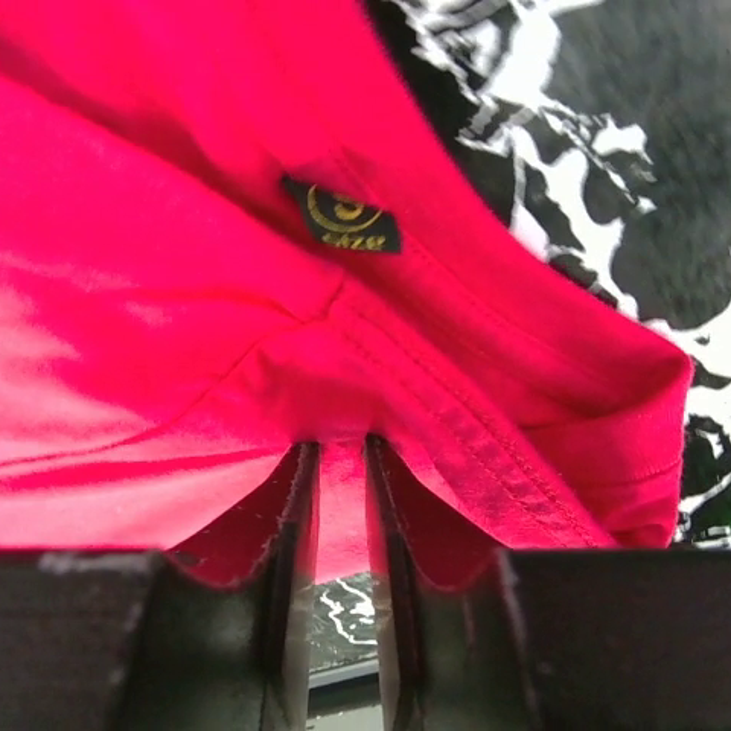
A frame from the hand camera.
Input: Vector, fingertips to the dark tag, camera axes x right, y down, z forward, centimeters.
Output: 0.0, -4.7, -3.8
